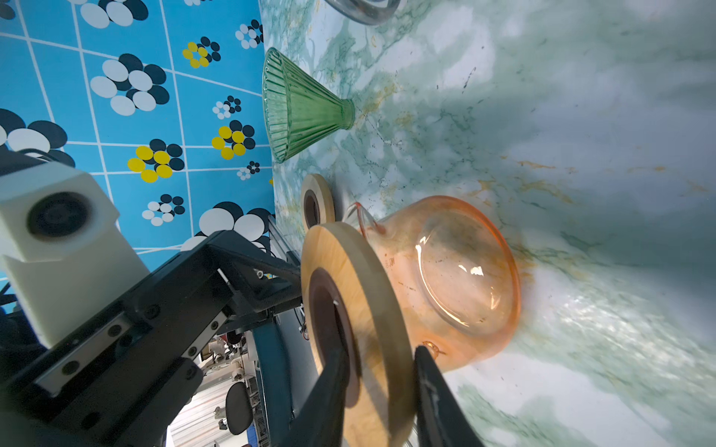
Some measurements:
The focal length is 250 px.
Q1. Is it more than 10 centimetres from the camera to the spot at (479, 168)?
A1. Yes

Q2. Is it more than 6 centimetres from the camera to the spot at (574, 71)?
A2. Yes

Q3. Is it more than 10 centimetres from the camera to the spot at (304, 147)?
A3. Yes

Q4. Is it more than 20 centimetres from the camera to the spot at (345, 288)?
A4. No

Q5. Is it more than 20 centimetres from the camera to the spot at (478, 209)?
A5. No

